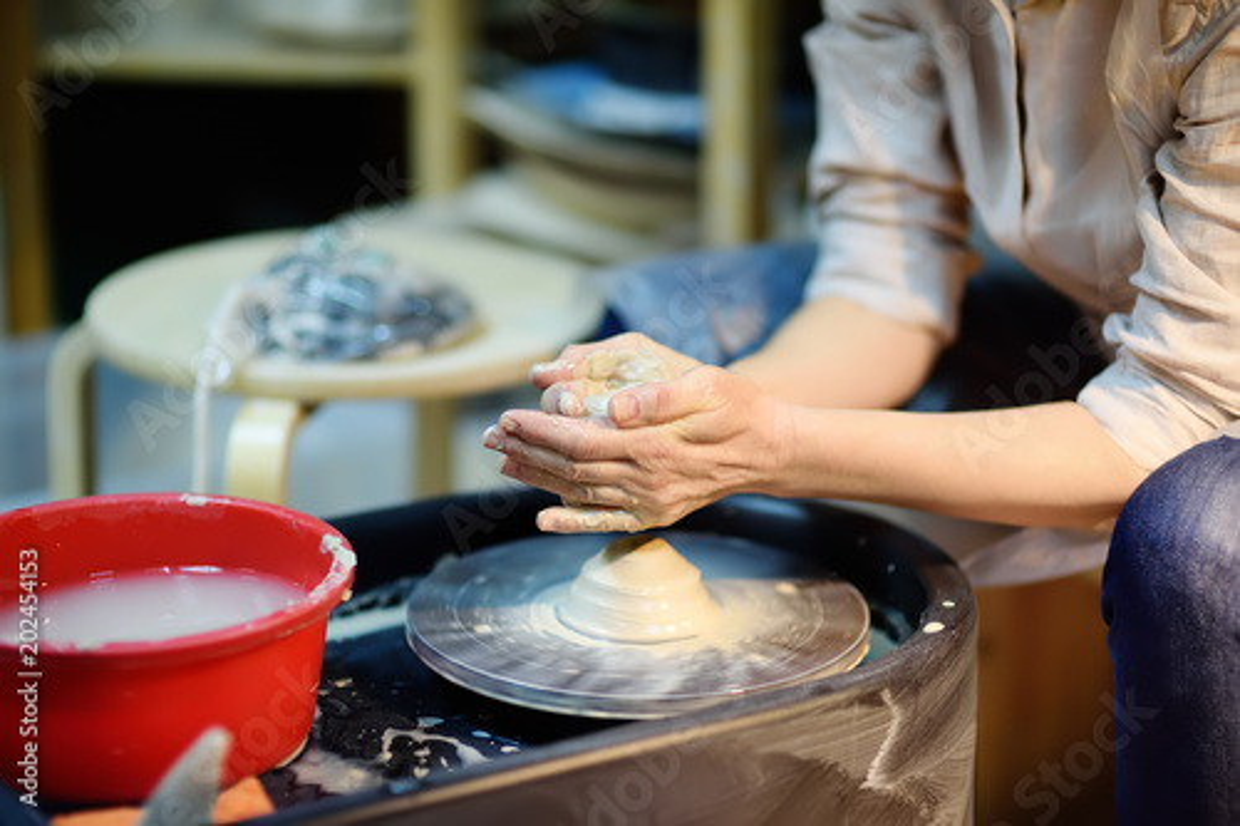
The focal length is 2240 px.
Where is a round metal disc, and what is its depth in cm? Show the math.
Location: (631, 680)
Edge pixels: (407, 631), (869, 626)
Size in the image = sqrt((869 - 407)^2 + (631 - 626)^2) = 462 px
Physical size ≈ 27.2 cm
Depth = focal length * physical size / size in the image = 2240 * 27.2 / 462 = 131.9 cm
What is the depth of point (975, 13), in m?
1.45
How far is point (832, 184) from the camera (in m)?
1.60
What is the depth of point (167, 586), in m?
1.29
